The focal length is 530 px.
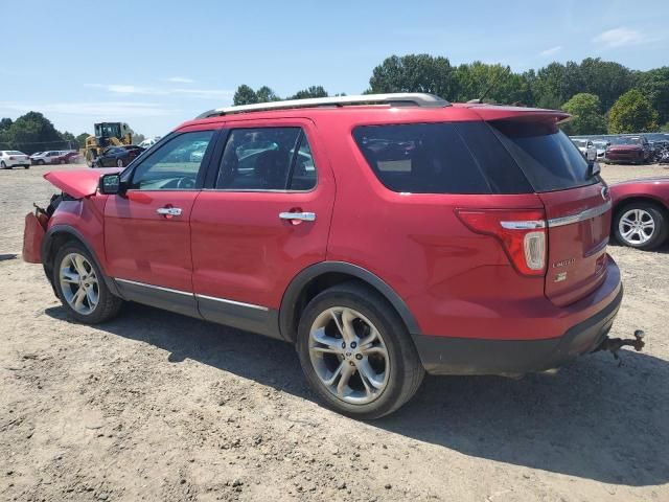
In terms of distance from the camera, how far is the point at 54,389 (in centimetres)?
368

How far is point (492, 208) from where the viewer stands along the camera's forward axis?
2.61 m

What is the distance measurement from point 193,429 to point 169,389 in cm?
60

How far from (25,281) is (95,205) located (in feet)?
9.12

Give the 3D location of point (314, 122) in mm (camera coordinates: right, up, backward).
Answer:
(-126, 794, -3314)

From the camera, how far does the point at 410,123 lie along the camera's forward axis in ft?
9.70

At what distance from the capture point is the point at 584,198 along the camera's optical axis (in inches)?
116

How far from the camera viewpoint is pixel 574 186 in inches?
116

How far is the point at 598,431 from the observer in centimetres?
305

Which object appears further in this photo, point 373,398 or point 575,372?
point 575,372

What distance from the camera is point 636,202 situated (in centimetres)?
750

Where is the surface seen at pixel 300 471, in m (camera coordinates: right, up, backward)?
(-0.17, -1.13, -2.75)

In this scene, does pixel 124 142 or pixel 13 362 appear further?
pixel 124 142

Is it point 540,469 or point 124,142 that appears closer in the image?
point 540,469

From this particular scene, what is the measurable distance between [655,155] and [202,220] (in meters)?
31.0

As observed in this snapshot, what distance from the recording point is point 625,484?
2.59 m

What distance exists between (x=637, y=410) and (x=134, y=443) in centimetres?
299

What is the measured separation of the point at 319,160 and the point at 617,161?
1145 inches

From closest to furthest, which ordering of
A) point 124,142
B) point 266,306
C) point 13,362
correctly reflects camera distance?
1. point 266,306
2. point 13,362
3. point 124,142

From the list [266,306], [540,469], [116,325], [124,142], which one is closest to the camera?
[540,469]

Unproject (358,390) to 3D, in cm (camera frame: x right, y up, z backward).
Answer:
(14, -86, -329)

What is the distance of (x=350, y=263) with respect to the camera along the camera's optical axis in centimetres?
299

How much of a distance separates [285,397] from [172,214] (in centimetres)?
155
